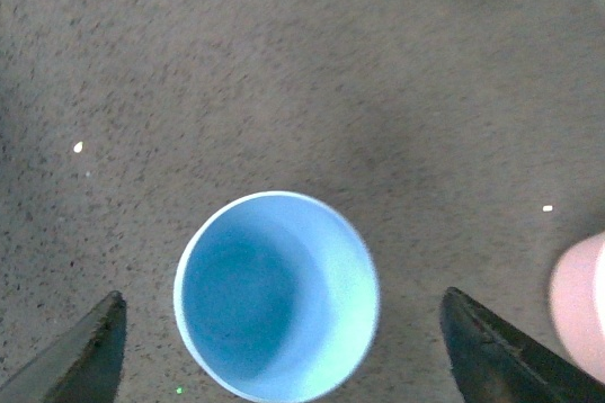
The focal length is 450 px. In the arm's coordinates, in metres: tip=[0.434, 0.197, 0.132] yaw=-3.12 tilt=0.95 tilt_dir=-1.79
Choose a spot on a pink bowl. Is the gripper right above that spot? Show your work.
Pink bowl: at (578, 275)
Spot straight below the gripper: (191, 335)
Gap right in the picture ≈ 0.247 m
Gap up in the picture ≈ 0.048 m
Picture right, in the arm's axes = (cos(yaw), sin(yaw)) = (cos(-3.12), sin(-3.12)) = (-1.000, -0.022)
Picture up, in the arm's axes = (-sin(yaw), cos(yaw)) = (0.022, -1.000)
Move = gap right × picture right + gap up × picture up = 0.247 × (-1.000, -0.022) + 0.048 × (0.022, -1.000) = (-0.246, -0.053) m
Goal = tip + move = (0.434, 0.197) + (-0.246, -0.053) = (0.188, 0.144) m
Length of the move = √((-0.246)² + (-0.053)²) = 0.252 m
Lined up (within 0.02 m)? 0.252 ≥ 0.02, so no
